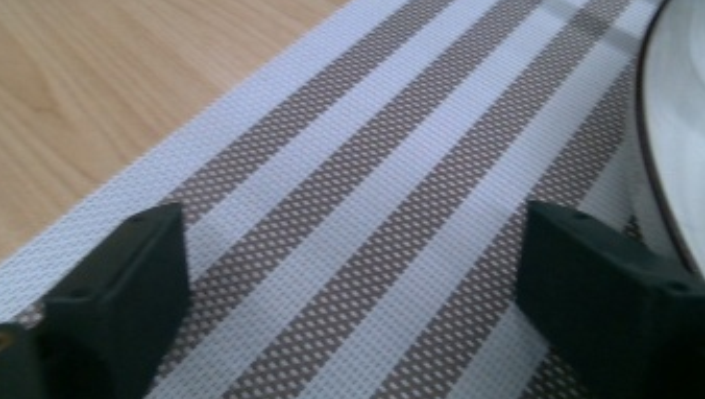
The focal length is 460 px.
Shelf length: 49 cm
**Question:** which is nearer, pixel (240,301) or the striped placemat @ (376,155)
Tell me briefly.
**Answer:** The nearer to the camera, of pixel (240,301) and the striped placemat @ (376,155), is pixel (240,301).

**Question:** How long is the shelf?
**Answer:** 49 cm

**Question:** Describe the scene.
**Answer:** A woven placemat with brown and white stripes lies on a light wooden surface. Part of a pale, round-edged object with a dark rim shows at the right. Two dark gripper fingers reach in from the lower left and lower right.

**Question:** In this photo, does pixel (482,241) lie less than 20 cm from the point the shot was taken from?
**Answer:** yes

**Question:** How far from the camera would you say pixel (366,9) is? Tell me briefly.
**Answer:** Relative to the camera, pixel (366,9) sits at a depth of 15.3 cm.

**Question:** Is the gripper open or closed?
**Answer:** It is open.

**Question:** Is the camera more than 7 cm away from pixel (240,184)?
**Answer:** yes

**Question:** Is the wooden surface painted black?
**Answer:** No, it's light brown wood.

